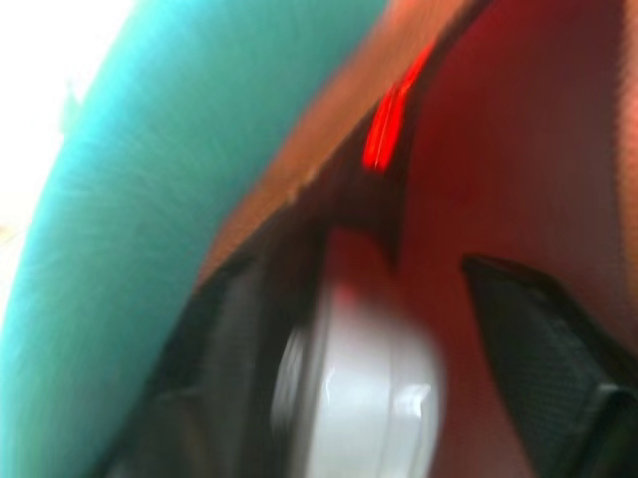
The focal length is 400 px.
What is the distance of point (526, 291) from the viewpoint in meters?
0.073

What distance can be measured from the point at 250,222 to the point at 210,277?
0.012 m

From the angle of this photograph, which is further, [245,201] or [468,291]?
[468,291]

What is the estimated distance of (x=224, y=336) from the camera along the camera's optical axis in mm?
65

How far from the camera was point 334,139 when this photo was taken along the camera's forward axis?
2.82 inches

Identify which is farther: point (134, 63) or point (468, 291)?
point (468, 291)

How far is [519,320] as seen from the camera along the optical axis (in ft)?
0.247

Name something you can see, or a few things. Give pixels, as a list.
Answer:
- blurred white box (354, 399)

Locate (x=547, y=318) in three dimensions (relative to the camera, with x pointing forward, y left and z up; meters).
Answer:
(0.068, -0.040, -0.014)

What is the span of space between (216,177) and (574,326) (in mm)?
64

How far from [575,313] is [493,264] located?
0.021 m

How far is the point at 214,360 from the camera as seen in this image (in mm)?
62

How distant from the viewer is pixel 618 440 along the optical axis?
58 mm

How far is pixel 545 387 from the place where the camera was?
0.226 feet

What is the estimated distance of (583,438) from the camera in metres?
0.061

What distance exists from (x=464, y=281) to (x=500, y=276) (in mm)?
19

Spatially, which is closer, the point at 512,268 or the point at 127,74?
the point at 127,74

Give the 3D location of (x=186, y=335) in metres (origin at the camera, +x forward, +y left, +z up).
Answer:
(0.063, 0.021, -0.015)
